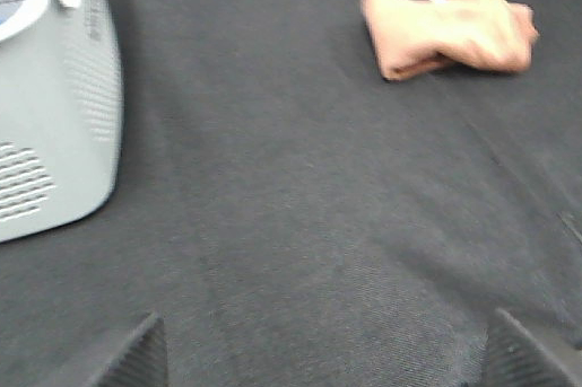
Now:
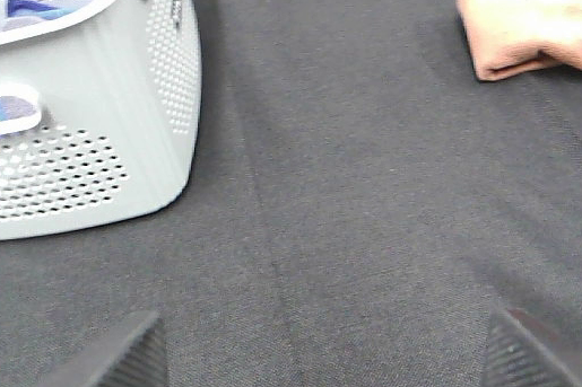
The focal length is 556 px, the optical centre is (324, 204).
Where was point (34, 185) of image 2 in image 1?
out of view
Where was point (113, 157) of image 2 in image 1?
[38, 167]
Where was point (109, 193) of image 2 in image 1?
[35, 203]
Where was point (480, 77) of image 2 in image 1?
[386, 76]
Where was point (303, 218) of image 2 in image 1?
[228, 214]
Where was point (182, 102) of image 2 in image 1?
[103, 110]
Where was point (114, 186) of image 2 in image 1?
[40, 196]
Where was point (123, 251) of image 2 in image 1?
[53, 258]
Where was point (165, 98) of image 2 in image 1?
[86, 107]
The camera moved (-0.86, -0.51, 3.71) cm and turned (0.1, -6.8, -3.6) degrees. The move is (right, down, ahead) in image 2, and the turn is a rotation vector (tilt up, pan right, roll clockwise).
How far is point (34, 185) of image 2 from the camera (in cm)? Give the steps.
In image 1: out of view, so can't triangulate
Depth by eye ≈ 41.1 cm
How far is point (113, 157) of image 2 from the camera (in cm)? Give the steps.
In image 1: (38, 167)
Lens distortion: small
Corrected for the turn = (38, 167) rotated by (-0.1, 6.8, 3.6) degrees = (120, 155)
Parallax in x = 120 − 113 = 7 px, too small to triangulate
Depth by eye ≈ 40.9 cm
